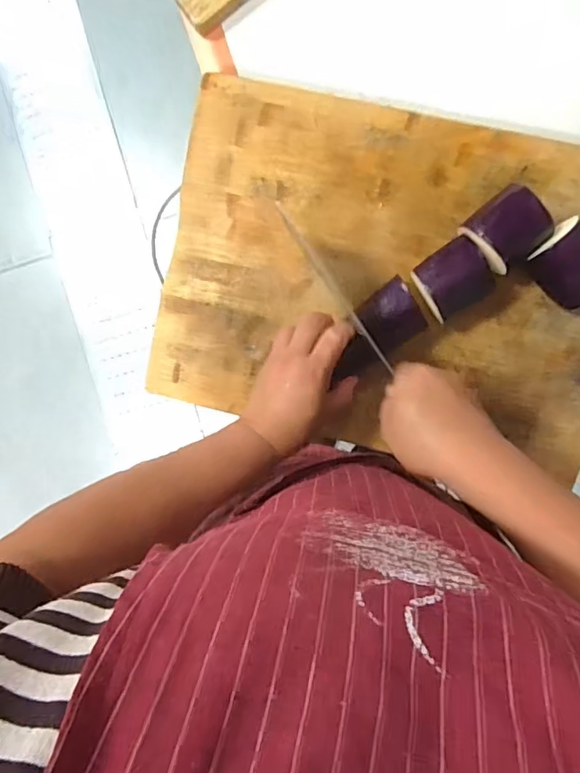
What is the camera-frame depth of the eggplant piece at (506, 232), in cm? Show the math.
Edges: (471, 239), (528, 187)
True span parallel to the image plane ≈ 6.7 cm
Span in pixels = √((528 - 471)² + (239 - 187)²) = 77 px
Focal length ≈ 530 px
Distance from the camera = focal length · true span / span in pixels = 530 · 6.7 / 77 = 46.1 cm
